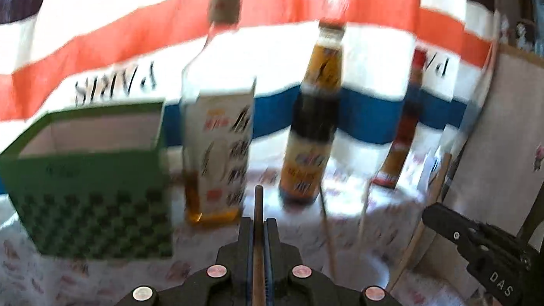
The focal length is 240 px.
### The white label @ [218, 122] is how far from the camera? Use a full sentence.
From the look of it, the white label @ [218, 122] is 20.8 cm from the camera.

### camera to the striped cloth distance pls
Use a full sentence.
Seen from the camera, the striped cloth lies at a depth of 15.9 cm.

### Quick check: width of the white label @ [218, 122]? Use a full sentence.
The white label @ [218, 122] measures 5.8 cm across.

